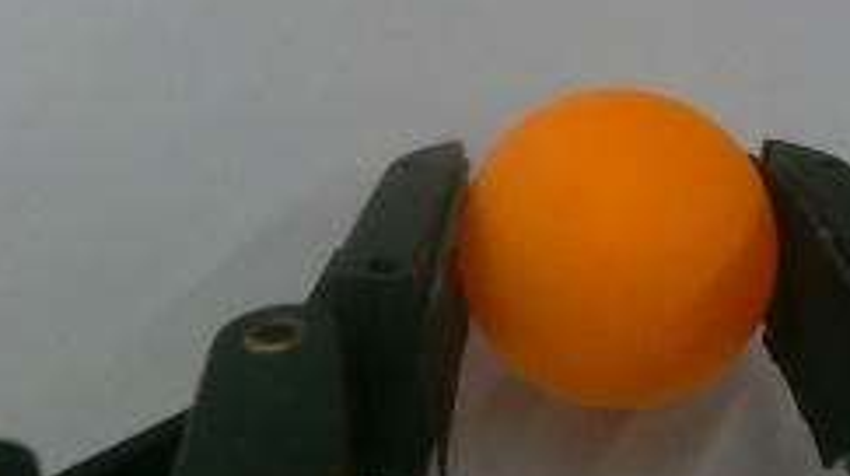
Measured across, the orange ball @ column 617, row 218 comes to 1.3 in.
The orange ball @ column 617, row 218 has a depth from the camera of 2.7 in.
